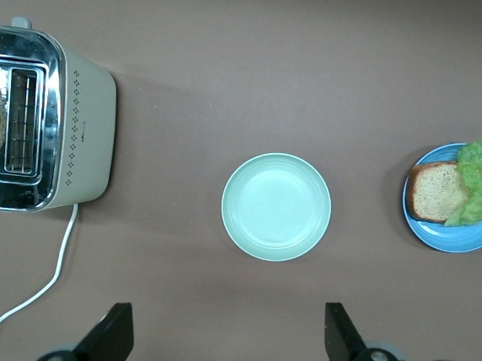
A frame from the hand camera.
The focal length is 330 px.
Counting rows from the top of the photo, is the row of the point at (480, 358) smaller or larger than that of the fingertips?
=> larger
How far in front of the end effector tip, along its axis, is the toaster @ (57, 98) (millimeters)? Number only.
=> 288
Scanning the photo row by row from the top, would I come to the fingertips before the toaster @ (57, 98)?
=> no
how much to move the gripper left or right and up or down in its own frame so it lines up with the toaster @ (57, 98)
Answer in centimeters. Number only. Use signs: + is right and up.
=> -25.1, 15.7
